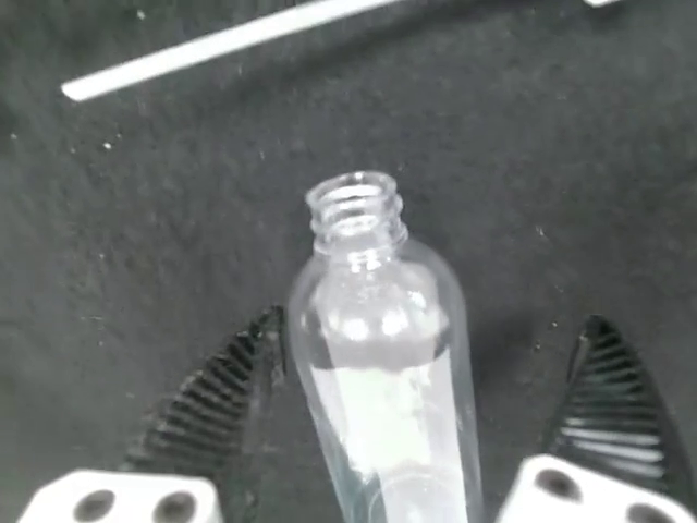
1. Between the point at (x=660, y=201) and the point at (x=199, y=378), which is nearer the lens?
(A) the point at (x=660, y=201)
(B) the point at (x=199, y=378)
(B) the point at (x=199, y=378)
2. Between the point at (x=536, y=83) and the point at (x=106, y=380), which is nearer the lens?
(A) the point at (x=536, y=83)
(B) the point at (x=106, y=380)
(A) the point at (x=536, y=83)
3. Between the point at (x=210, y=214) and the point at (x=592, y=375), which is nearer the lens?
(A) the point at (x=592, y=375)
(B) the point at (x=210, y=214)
(A) the point at (x=592, y=375)
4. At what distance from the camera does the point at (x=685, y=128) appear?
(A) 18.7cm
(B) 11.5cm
(B) 11.5cm
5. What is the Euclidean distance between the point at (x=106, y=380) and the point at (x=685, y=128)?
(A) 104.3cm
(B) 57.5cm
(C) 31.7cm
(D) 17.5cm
(D) 17.5cm
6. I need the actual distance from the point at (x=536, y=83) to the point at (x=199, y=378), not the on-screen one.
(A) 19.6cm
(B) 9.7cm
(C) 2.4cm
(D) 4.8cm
(B) 9.7cm
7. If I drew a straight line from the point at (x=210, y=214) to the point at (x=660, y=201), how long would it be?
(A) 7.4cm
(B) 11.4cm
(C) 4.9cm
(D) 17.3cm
(B) 11.4cm
